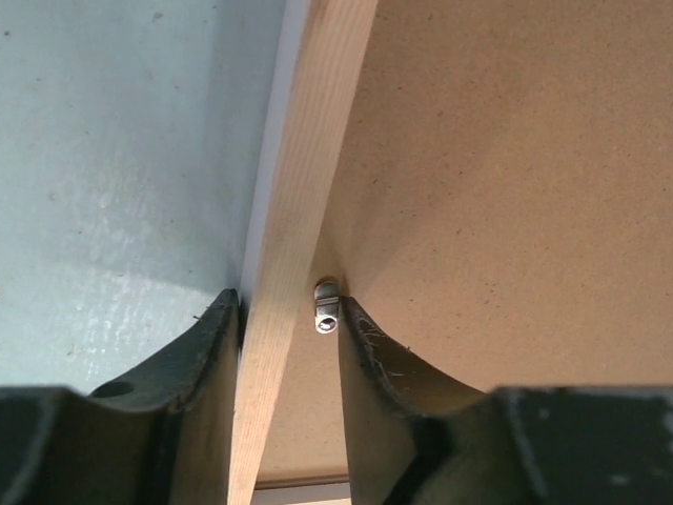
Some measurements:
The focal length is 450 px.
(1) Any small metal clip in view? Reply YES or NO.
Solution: YES
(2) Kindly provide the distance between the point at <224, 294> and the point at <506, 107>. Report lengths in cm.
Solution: 10.1 cm
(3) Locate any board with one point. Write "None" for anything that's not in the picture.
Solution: <536, 189>
